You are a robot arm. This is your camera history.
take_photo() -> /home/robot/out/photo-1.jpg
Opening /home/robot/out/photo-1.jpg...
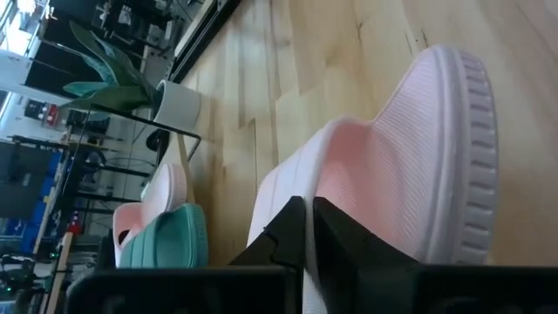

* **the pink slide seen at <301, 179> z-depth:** 115 mm.
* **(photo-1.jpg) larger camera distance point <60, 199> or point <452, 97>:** Point <60, 199>.
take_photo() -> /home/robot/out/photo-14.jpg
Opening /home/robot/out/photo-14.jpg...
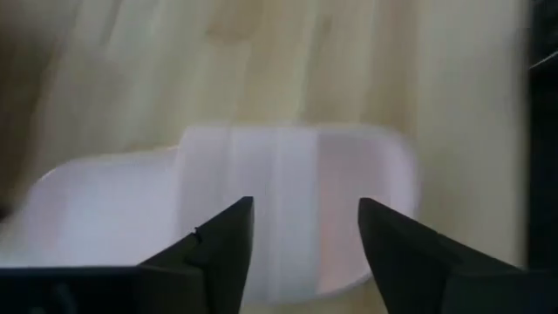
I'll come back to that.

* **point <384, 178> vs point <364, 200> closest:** Point <364, 200>.
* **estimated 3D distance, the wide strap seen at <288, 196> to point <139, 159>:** 135 mm.
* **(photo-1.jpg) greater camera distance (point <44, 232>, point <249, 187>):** Point <44, 232>.
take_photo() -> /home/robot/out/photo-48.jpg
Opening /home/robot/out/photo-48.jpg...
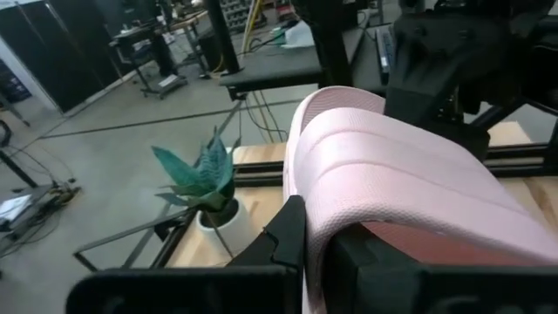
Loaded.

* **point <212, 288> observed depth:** 36 mm.
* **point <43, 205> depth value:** 2500 mm.
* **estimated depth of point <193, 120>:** 3269 mm.
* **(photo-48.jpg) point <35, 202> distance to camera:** 2469 mm.
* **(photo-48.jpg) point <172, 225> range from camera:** 634 mm.
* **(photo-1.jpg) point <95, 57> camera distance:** 511 mm.
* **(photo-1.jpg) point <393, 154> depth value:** 125 mm.
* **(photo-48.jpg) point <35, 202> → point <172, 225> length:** 2672 mm.
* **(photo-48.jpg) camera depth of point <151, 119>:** 3654 mm.
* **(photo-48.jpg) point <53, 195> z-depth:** 2583 mm.
